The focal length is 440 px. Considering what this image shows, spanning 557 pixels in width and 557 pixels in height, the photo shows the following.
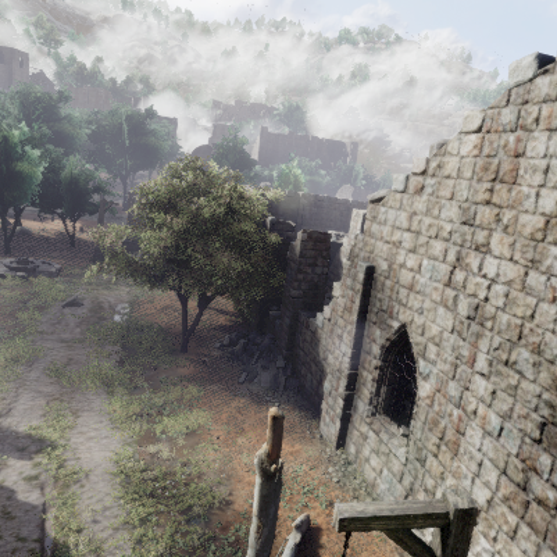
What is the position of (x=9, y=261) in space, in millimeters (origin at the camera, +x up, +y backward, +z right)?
(1115, -29310, -16603)

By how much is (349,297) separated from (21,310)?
17883mm

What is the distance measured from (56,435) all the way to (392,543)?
9595mm

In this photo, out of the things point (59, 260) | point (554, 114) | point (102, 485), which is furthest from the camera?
point (59, 260)

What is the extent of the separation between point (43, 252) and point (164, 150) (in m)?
28.3

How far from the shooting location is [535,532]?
7.31m

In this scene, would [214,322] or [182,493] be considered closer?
[182,493]

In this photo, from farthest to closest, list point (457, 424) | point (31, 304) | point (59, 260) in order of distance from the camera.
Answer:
point (59, 260) > point (31, 304) > point (457, 424)

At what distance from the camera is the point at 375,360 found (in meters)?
12.5

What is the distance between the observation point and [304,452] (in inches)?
543

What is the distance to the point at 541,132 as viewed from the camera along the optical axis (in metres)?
7.30

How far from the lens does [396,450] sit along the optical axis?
11467 millimetres

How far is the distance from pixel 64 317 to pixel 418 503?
70.7 feet

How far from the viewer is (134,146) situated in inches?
2287

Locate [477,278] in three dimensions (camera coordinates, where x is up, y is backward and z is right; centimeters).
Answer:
(1, -881, 410)

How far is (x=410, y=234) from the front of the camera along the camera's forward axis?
11.0 meters

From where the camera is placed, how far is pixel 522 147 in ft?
25.2

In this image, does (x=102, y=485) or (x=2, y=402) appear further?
(x=2, y=402)

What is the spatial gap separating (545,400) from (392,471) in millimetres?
5431

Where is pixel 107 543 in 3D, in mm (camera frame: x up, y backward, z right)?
(-5549, -9982, -3529)

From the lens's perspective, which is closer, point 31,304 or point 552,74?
point 552,74

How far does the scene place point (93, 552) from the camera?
970 centimetres

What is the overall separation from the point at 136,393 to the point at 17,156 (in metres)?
23.2
